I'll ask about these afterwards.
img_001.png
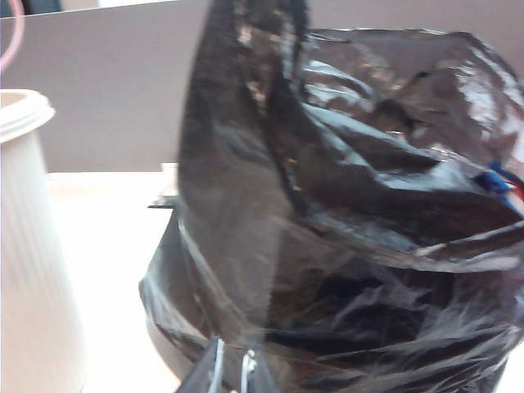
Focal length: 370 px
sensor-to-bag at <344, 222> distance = 15.5 cm.
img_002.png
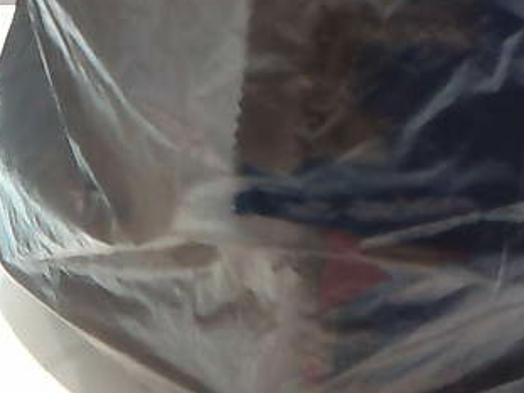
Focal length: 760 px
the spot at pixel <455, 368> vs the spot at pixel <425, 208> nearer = The spot at pixel <425, 208>.
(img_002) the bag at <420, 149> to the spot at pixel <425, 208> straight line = 1.4 cm.
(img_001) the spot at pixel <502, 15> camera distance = 57.2 cm.
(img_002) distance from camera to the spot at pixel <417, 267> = 17.6 cm.
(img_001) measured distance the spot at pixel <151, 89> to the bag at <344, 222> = 66.5 cm.
